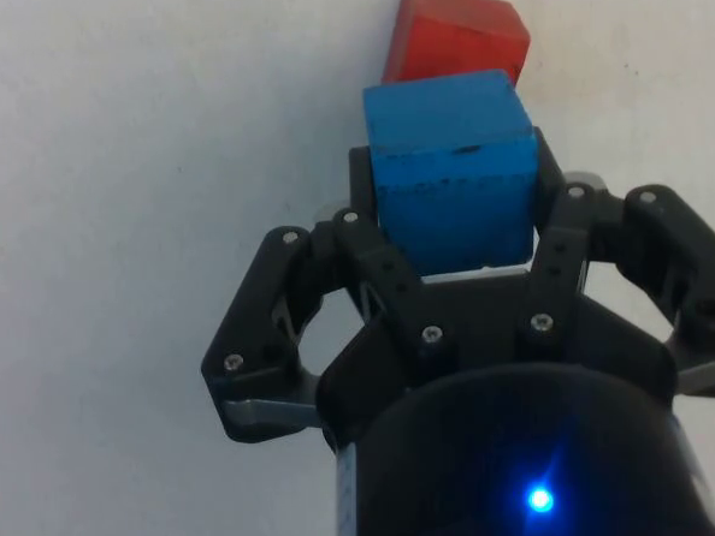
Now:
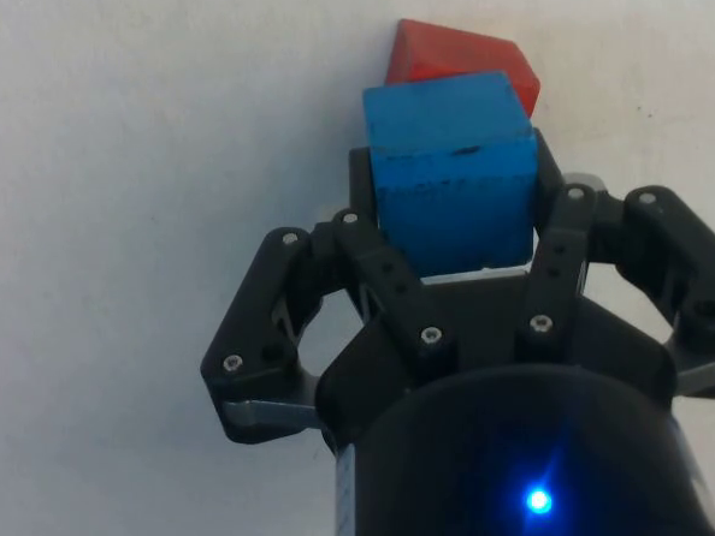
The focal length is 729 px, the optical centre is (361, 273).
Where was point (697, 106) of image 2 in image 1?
[680, 64]
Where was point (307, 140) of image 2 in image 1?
[320, 95]
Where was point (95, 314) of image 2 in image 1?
[125, 258]
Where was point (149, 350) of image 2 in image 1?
[174, 293]
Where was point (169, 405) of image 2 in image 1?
[191, 347]
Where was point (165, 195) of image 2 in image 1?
[190, 146]
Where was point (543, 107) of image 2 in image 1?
[536, 64]
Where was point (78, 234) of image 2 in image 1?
[110, 183]
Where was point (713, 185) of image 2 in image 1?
[695, 140]
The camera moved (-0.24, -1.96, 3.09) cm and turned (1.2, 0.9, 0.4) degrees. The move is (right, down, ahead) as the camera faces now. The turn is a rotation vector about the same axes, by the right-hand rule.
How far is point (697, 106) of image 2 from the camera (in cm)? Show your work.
Same point in image 1: (680, 64)
Lens distortion: small
With the camera's turn undone = (680, 64) rotated by (-1.2, -0.9, -0.4) degrees = (663, 80)
Parallax in x = 663 − 697 = -34 px
Pixels from centre = 663 − 361 = 302 px
Depth = (focal length × move right − pixels from centre × move ahead) / parallax = (729 × (-0.24) − 302 × 3.09) / (-34) = (-174.96 − 933.18) / (-34) = -1108.14 / (-34) = 32.6 cm
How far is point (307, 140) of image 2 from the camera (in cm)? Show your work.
Same point in image 1: (320, 95)
Lens distortion: small
With the camera's turn undone = (320, 95) rotated by (-1.2, -0.9, -0.4) degrees = (308, 111)
Parallax in y = 111 − 140 = -29 px
Pixels from centre = 111 − 273 = -162 px
Depth = (focal length × move down − pixels from centre × move ahead) / parallax = (729 × (-1.96) − (-162) × 3.09) / (-29) = (-1428.84 − (-500.58)) / (-29) = -928.26 / (-29) = 32.0 cm
